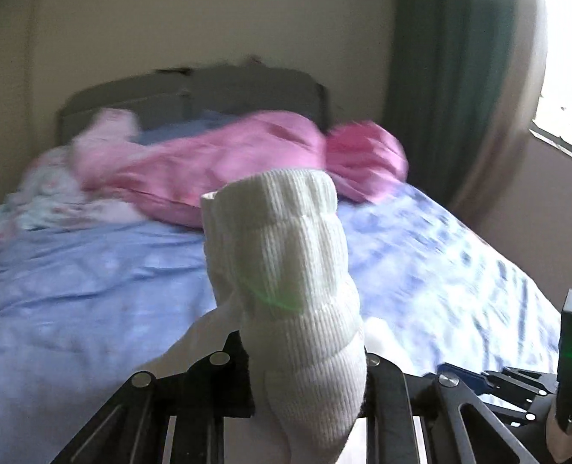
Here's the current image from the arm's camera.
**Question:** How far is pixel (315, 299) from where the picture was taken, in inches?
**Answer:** about 2.6 in

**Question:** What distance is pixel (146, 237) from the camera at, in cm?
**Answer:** about 48.3 cm

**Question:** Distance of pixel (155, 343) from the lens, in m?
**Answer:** about 0.316 m

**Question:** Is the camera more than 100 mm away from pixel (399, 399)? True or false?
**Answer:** false

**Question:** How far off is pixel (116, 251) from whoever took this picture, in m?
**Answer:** about 0.440 m

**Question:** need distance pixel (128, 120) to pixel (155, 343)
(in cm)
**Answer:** about 96.6 cm

